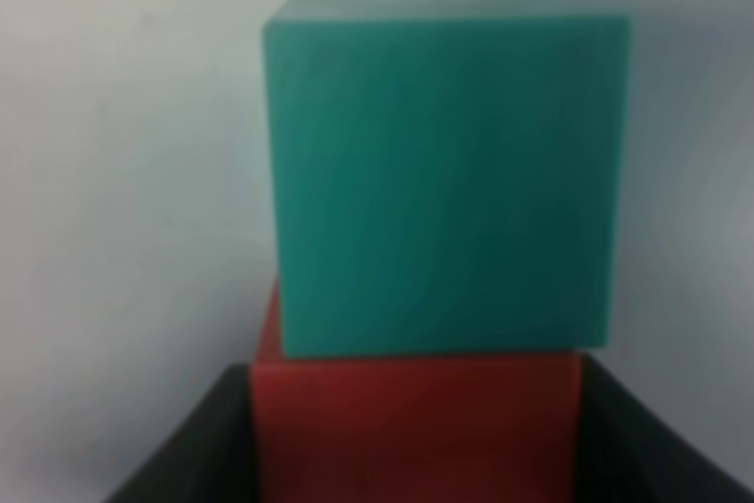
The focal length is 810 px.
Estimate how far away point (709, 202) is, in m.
0.135
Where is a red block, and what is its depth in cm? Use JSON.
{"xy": [413, 428], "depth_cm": 10.4}
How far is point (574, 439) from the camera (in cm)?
10.7
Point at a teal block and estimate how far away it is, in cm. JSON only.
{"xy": [443, 174], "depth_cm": 9.4}
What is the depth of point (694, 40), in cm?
12.7
